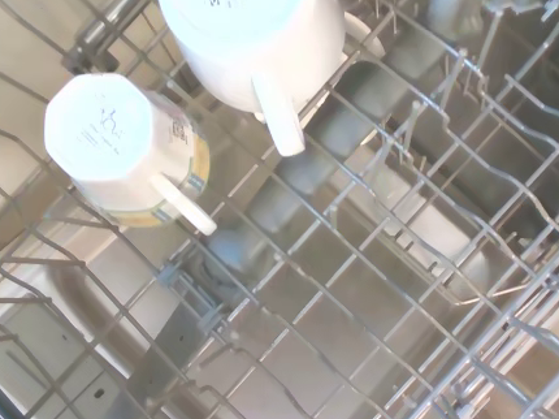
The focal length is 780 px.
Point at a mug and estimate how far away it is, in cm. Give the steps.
Location: (135, 155)
Edge pixels: (65, 85), (212, 232)
Apparent size = √((212 - 65)² + (232 - 85)²) = 208 px
True size ≈ 11.3 cm
Distance = focal length × true size / apparent size = 780 × 11.3 / 208 = 42.4 cm
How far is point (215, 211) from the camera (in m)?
0.497
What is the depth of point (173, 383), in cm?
52.5
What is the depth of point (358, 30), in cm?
49.7
